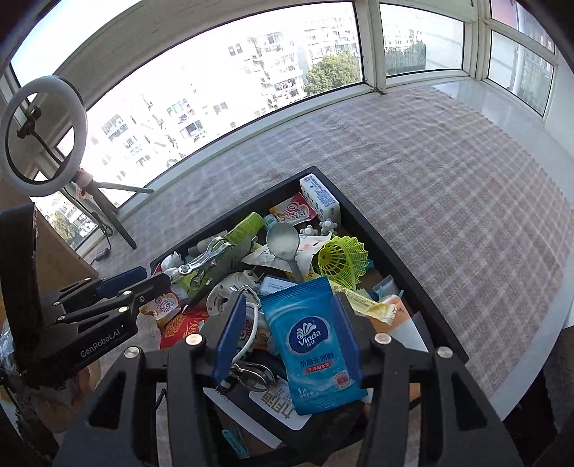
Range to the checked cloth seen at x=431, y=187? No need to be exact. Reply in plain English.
32 cm or so.
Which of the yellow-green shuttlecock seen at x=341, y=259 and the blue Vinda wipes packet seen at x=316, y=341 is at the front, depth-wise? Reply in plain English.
the blue Vinda wipes packet
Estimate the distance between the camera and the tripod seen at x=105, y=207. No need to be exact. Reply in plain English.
It's about 35 cm away.
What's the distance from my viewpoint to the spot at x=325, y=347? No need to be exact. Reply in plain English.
It's about 17 cm away.
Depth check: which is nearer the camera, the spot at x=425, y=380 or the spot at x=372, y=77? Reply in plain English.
Should be the spot at x=425, y=380.
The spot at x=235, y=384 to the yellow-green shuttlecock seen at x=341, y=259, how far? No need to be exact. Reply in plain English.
Straight line: 18 cm.
